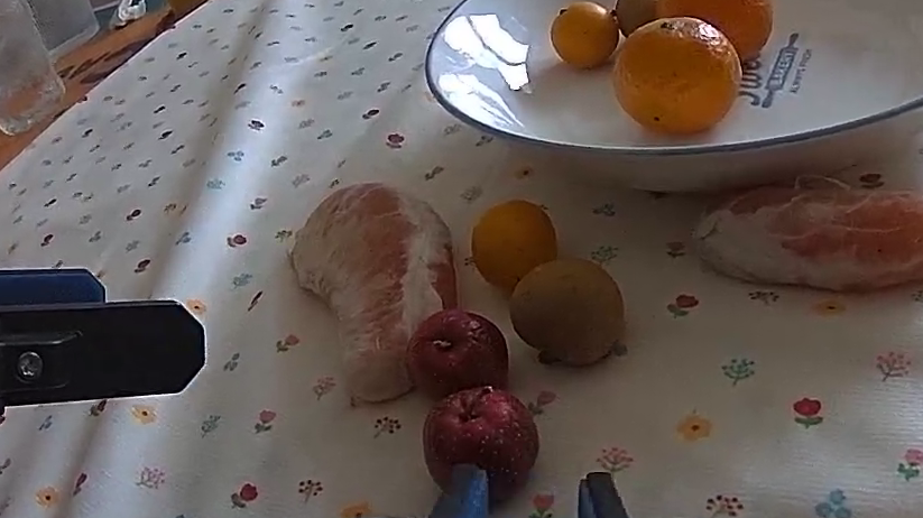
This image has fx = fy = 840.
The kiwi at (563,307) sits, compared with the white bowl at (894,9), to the left in the photo.
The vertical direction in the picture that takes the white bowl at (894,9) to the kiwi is down.
